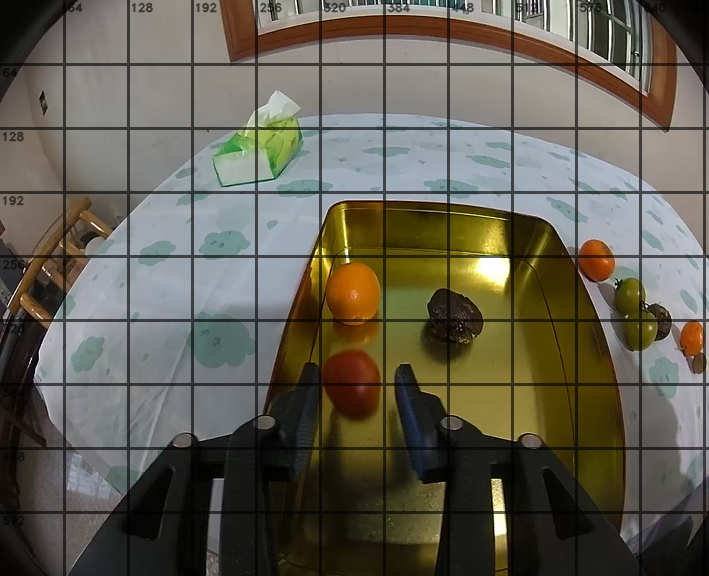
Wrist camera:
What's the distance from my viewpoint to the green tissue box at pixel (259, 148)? 0.296 m
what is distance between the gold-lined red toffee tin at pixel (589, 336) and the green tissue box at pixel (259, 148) 0.385 m
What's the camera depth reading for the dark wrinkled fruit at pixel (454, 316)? 0.150 m
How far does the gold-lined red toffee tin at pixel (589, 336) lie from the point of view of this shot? 0.118 m
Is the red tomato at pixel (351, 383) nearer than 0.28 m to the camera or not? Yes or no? yes
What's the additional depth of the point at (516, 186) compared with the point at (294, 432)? 0.217 m
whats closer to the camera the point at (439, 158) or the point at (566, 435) the point at (566, 435)
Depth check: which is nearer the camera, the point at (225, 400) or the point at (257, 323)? the point at (225, 400)
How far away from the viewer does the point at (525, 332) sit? 0.165 m
